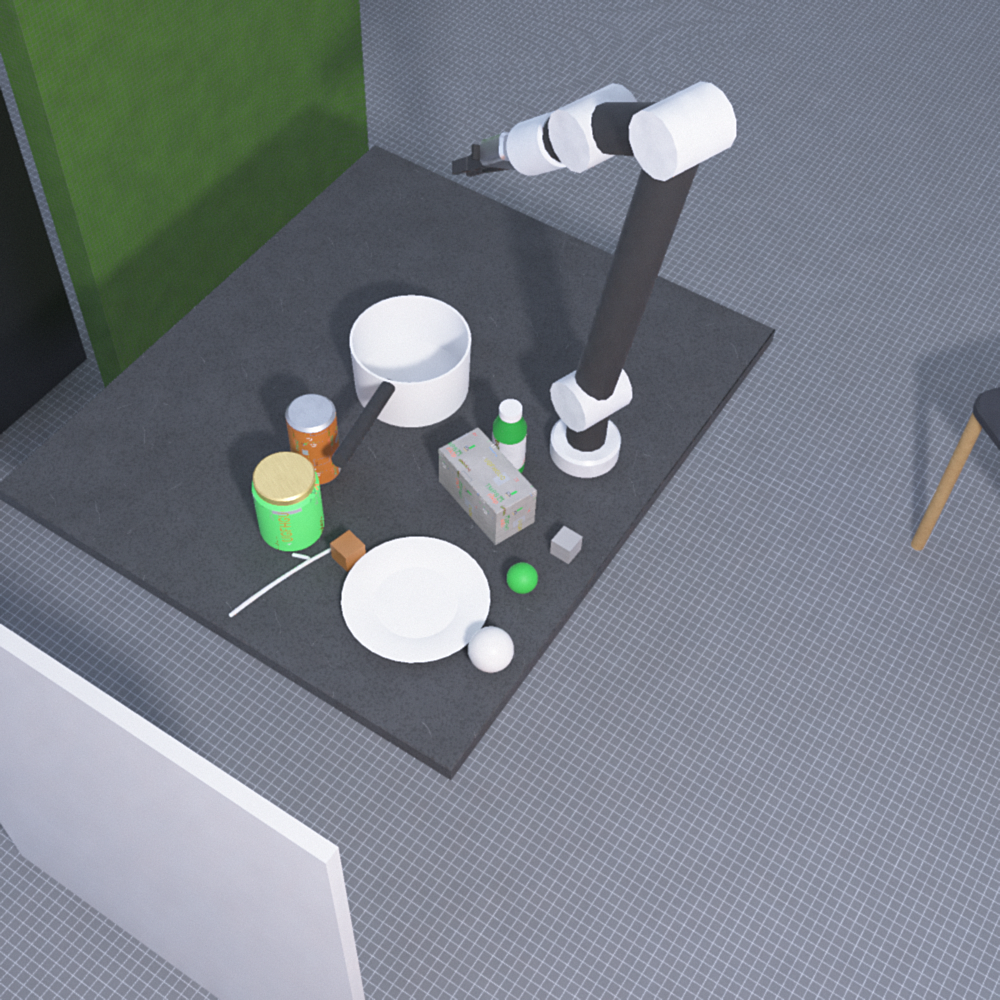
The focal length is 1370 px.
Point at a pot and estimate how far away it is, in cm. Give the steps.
Position in the image: (406, 356)
Endpoints: (354, 377), (465, 395)
Span in pixels = sqrt((465 - 354)^2 + (395 - 377)^2) = 112 px
Physical span ≈ 16.1 cm
Depth = focal length * physical span / span in pixels = 1370 * 16.1 / 112 = 196.9 cm
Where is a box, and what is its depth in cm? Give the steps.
Position in the image: (487, 485)
Endpoints: (450, 443), (524, 527)
Span in pixels = sqrt((524 - 450)^2 + (527 - 443)^2) = 112 px
Physical span ≈ 15.0 cm
Depth = focal length * physical span / span in pixels = 1370 * 15.0 / 112 = 183.5 cm
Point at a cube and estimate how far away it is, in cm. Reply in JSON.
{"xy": [347, 550], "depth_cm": 178.5}
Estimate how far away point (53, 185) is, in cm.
256.8
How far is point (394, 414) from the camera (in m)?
1.933
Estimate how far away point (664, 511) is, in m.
2.921
